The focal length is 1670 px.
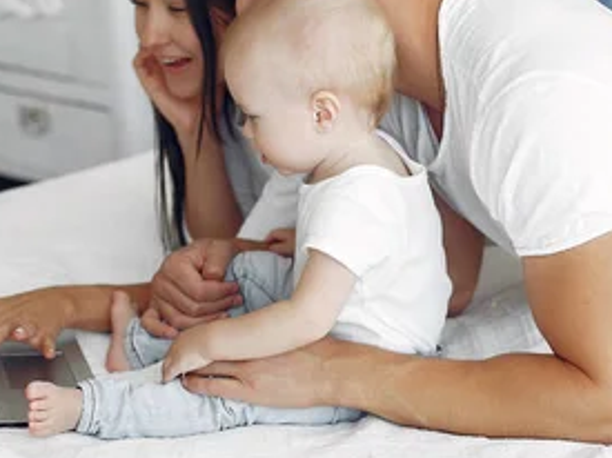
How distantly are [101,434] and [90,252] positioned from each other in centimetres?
61

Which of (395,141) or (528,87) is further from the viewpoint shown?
(395,141)

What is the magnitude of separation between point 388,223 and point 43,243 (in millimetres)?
753

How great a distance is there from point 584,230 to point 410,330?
0.91ft

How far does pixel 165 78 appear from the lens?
2134 mm

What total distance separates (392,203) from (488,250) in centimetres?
62

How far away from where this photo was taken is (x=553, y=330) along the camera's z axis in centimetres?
150

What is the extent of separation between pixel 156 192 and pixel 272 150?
0.76 metres

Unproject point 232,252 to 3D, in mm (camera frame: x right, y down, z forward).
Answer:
(-83, 26, 1891)

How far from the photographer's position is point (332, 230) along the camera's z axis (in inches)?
61.8

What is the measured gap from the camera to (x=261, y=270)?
1.85m

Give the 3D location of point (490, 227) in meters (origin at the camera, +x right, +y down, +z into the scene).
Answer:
(0.20, 0.00, 1.83)

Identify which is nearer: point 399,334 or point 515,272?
point 399,334

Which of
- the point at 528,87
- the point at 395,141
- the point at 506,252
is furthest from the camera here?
the point at 506,252

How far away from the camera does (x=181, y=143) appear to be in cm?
219

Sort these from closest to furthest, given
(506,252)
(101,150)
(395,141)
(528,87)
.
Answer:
(528,87) < (395,141) < (506,252) < (101,150)

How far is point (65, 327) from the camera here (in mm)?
1907

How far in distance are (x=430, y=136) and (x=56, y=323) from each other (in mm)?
464

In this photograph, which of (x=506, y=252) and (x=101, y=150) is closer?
(x=506, y=252)

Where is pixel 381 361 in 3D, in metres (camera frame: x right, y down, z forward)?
(0.07, 0.13, 1.62)

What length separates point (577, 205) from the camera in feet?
4.77

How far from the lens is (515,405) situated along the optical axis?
5.05 ft

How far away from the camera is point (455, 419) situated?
1.57m
